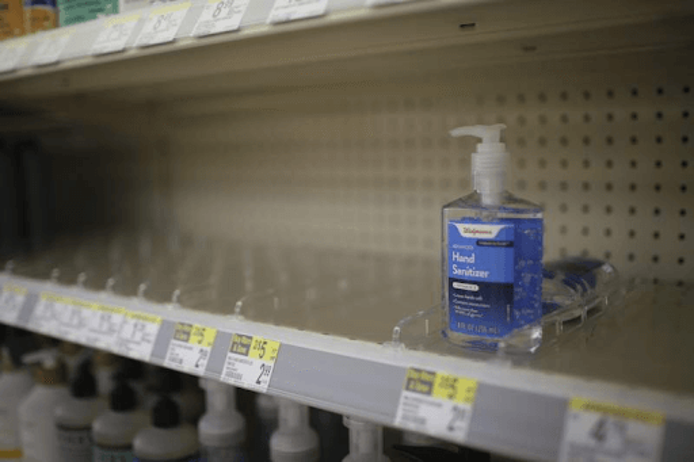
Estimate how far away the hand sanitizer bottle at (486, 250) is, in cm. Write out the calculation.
Opposite edges: (491, 124), (491, 346)
Physical size ~ 24.0 cm
Size in the image = 346 - 124 = 222 px
Focal length ~ 570 px
Distance from the camera = focal length * physical size / size in the image = 570 * 24.0 / 222 = 61.6 cm
